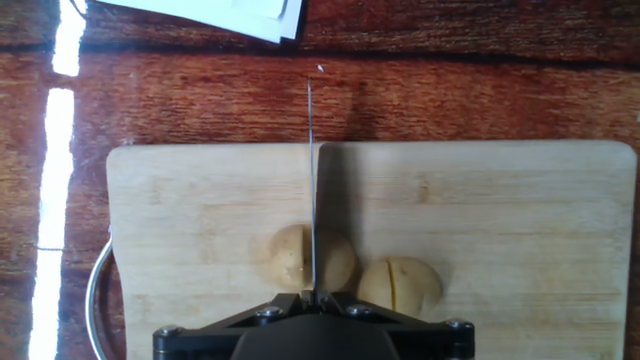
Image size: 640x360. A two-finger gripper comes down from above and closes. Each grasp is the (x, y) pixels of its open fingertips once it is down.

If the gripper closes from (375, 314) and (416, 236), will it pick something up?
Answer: Yes

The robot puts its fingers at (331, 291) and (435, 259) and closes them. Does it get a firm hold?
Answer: No

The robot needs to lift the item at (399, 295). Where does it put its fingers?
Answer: [[389, 313], [416, 243]]

